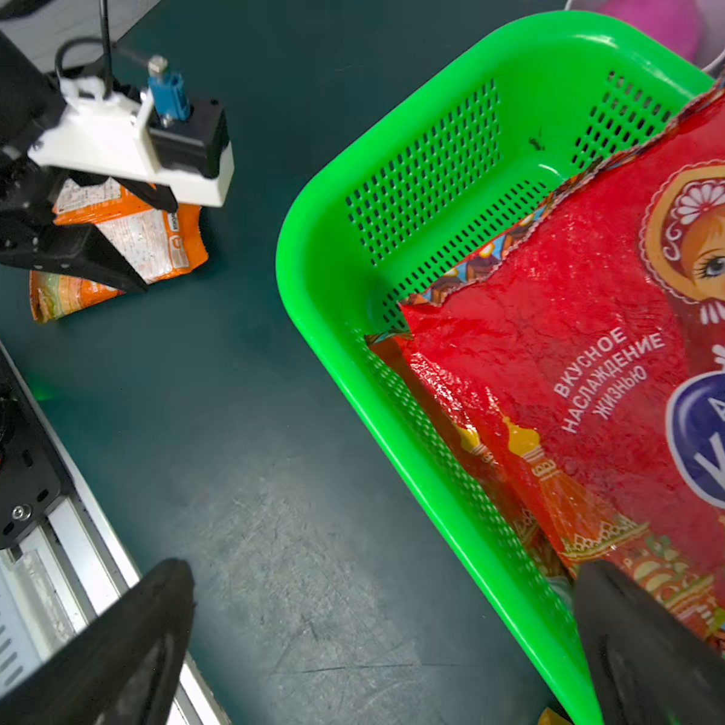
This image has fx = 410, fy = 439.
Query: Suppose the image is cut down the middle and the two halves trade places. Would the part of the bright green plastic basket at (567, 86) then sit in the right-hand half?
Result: No
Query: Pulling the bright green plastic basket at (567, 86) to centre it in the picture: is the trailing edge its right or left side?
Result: Right
